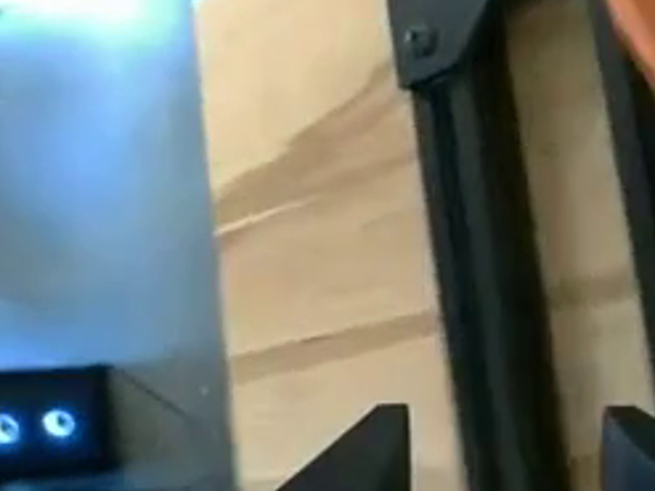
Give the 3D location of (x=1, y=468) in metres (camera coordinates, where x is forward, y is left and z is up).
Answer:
(2.090, 0.759, -0.526)

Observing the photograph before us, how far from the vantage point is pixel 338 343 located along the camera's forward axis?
26.9 cm

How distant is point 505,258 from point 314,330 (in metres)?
0.088

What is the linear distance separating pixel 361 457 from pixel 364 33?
19.6 centimetres

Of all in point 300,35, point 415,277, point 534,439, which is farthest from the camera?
point 300,35

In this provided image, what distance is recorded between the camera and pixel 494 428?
20.5cm

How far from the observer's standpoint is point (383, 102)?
25.7 cm

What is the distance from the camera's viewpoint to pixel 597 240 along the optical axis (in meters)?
0.203

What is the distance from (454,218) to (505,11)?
0.190 feet

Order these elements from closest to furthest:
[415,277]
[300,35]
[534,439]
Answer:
1. [534,439]
2. [415,277]
3. [300,35]

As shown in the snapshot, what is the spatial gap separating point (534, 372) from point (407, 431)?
117 millimetres

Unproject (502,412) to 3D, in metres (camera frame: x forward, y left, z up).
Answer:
(0.203, -0.043, -0.040)

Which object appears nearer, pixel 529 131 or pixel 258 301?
pixel 529 131

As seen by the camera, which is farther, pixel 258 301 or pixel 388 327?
pixel 258 301

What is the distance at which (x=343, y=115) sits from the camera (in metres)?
0.271

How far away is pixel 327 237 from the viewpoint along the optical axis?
0.899 ft

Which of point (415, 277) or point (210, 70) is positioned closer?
point (415, 277)

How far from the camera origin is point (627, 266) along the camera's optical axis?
19.6 cm

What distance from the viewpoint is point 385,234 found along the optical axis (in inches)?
10.06

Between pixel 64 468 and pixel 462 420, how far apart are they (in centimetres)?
209.3

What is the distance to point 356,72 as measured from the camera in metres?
0.267

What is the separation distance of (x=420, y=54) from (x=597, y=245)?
6.5cm

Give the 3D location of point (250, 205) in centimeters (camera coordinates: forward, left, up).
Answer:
(30.4, 2.6, 1.3)
